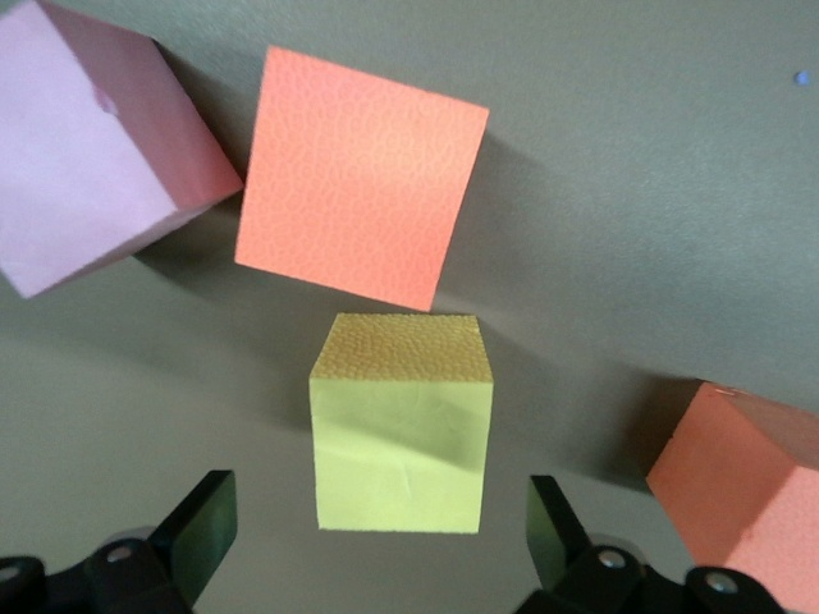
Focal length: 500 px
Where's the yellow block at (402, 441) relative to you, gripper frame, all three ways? 0.7 cm right, 1.8 cm up and 0.4 cm forward
